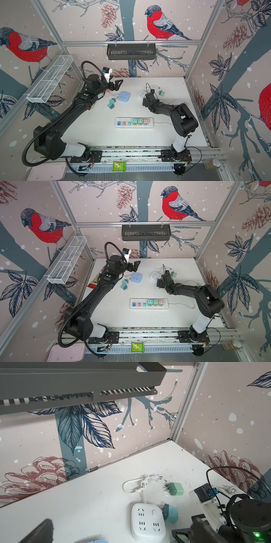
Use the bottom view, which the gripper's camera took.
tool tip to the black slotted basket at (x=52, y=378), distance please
About 21.7 cm.
